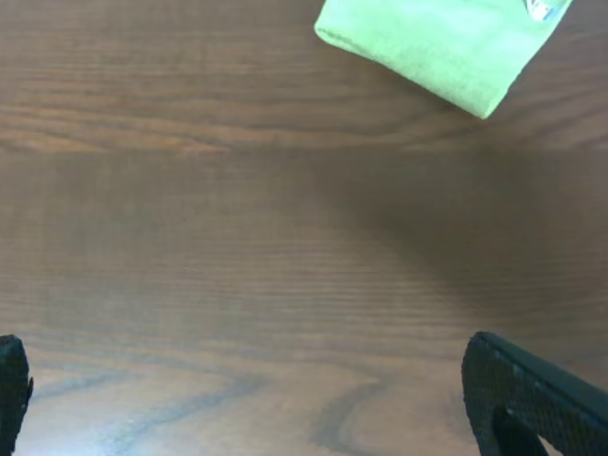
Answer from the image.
(1) Quick one: lateral offset from the jaws to the cloth at x=458, y=38?
Solution: right: 18.7 centimeters
(2) If I'm looking through this camera, how far away is the cloth at x=458, y=38?
Solution: 38.9 centimeters
(3) Point the gripper at the cloth at x=458, y=38: going by the camera picture, up or down?
Solution: up
